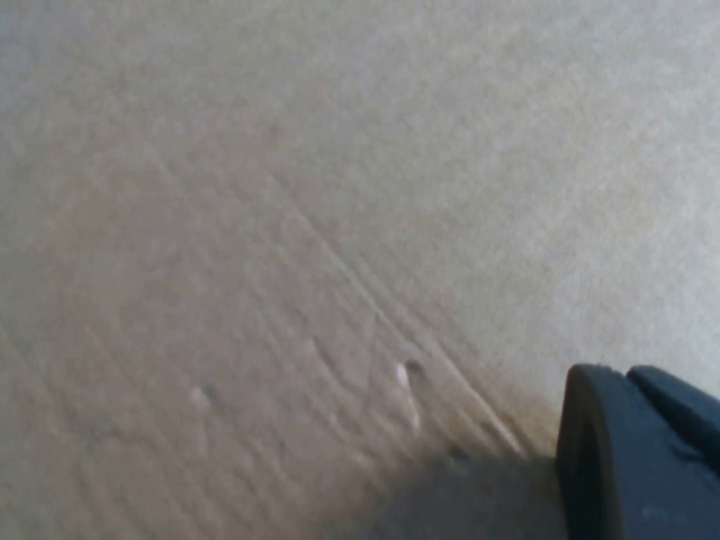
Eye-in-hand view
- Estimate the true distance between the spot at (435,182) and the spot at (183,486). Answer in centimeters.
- 9.2 centimeters
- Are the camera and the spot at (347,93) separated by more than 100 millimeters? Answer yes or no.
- yes
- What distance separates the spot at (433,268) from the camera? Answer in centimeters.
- 15.5 centimeters
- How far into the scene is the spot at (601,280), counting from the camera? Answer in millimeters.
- 160 millimeters
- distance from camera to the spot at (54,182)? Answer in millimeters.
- 155 millimeters
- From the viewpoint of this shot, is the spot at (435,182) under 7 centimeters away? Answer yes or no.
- no
